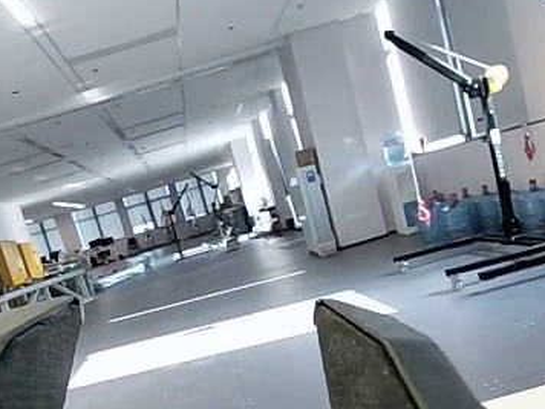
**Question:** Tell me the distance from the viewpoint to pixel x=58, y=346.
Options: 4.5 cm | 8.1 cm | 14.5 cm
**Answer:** 8.1 cm

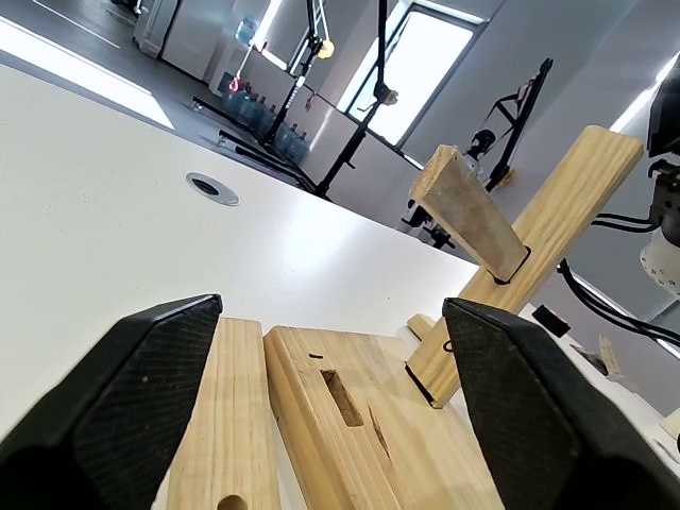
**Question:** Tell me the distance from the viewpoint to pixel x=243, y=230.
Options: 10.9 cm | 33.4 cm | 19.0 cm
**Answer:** 33.4 cm

